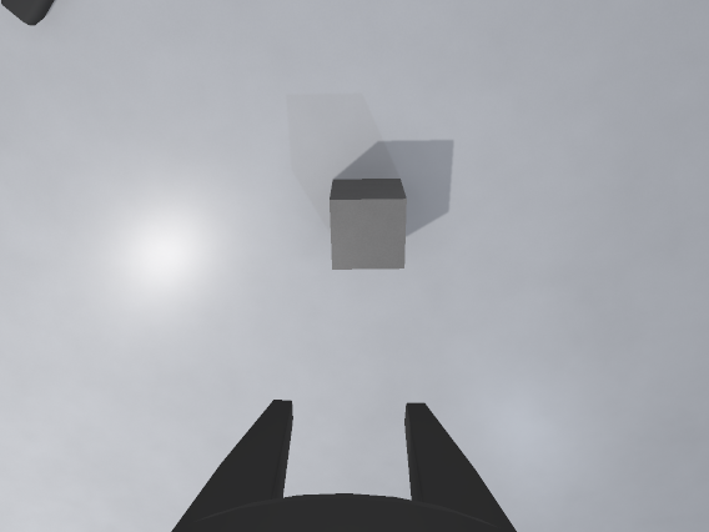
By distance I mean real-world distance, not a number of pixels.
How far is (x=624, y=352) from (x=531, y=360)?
6.0 centimetres

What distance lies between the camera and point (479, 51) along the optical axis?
24.2 centimetres

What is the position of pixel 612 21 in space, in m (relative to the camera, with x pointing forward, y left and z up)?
(0.237, -0.124, 0.118)

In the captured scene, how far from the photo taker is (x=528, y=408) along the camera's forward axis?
1.112 ft

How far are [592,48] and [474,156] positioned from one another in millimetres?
75

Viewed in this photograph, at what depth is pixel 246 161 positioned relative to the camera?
0.873 feet

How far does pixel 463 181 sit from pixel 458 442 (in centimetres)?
19.3

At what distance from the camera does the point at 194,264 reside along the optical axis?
0.959 ft

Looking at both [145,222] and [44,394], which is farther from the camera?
[44,394]

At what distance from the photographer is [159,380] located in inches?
12.96

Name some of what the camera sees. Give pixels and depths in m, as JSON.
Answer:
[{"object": "cube", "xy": [367, 224], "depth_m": 0.241}]

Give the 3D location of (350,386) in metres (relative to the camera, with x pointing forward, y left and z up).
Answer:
(0.331, 0.003, -0.082)

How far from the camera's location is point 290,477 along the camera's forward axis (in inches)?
14.48

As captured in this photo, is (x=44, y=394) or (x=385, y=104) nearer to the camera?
(x=385, y=104)

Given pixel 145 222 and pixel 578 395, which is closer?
pixel 145 222

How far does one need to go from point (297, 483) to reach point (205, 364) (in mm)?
124

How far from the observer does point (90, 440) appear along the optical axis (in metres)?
0.352

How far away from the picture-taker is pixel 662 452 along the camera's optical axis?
35.6 centimetres
